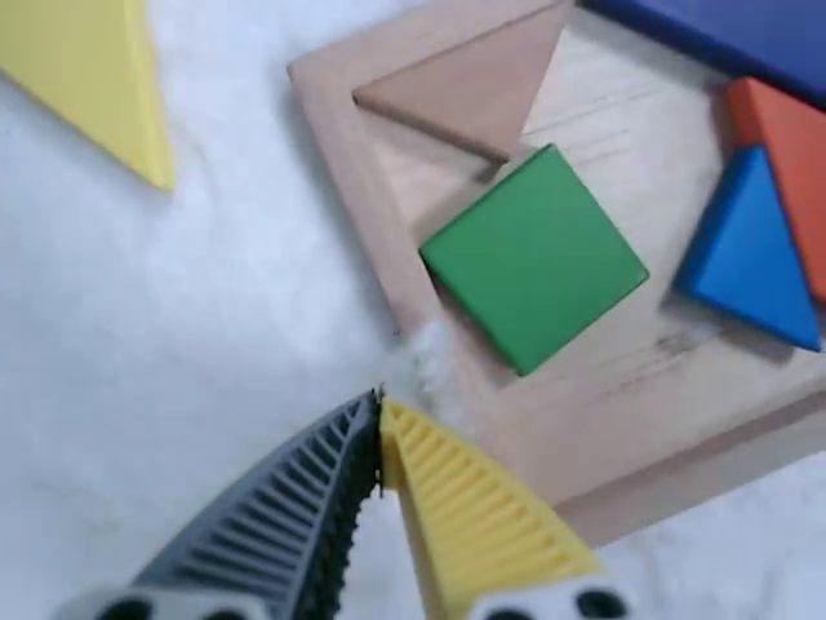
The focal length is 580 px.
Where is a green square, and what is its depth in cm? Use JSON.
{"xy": [536, 256], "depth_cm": 12.3}
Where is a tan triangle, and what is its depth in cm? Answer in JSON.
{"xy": [471, 91], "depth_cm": 12.2}
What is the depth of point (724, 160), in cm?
12.9
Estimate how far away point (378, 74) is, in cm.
11.9
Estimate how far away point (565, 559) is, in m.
0.081
